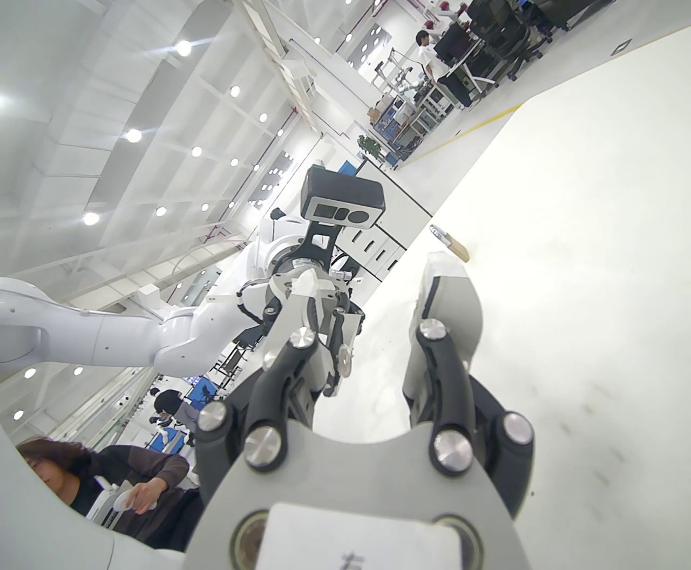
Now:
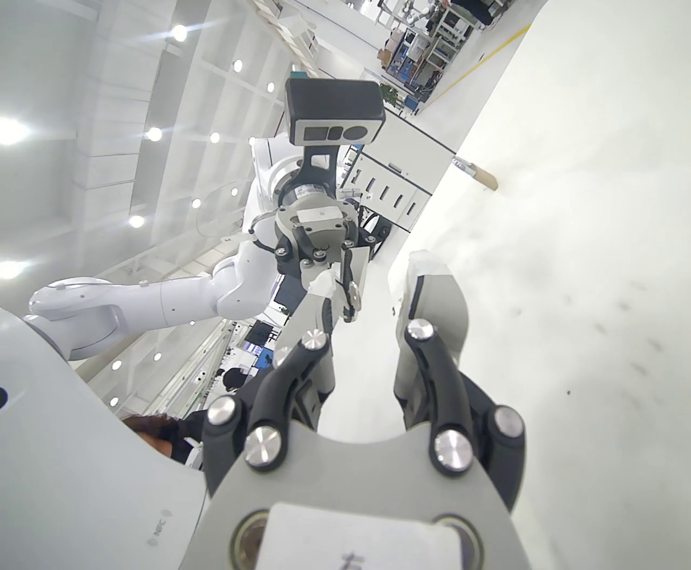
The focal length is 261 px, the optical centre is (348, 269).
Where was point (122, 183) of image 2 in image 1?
[85, 177]
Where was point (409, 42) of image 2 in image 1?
[397, 107]
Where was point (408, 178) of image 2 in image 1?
[381, 227]
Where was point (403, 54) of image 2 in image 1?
[390, 116]
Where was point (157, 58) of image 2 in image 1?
[155, 65]
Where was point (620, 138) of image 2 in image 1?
[591, 241]
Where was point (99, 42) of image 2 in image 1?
[98, 36]
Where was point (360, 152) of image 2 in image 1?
hidden
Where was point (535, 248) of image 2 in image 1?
[505, 331]
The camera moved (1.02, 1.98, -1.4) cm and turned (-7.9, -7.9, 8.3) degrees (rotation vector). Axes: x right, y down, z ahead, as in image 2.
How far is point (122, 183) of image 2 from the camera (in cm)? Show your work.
In image 1: (85, 177)
Lens distortion: too large to triangulate
Estimated depth ≈ 329.6 cm
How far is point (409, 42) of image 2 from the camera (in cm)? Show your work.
In image 1: (397, 107)
Lens distortion: too large to triangulate
Estimated depth ≈ 428.8 cm
